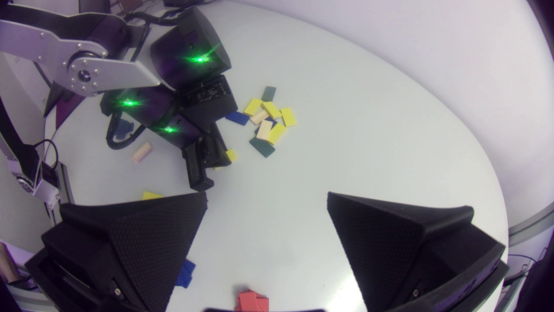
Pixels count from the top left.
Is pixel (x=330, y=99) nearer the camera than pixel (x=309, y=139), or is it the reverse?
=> pixel (x=309, y=139)
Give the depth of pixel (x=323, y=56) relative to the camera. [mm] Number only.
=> 487
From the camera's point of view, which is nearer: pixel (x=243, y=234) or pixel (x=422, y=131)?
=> pixel (x=243, y=234)
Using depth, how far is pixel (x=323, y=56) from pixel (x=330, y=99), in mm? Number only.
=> 168
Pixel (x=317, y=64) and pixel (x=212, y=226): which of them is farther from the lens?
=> pixel (x=317, y=64)
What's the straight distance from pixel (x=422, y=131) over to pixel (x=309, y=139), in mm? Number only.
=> 295
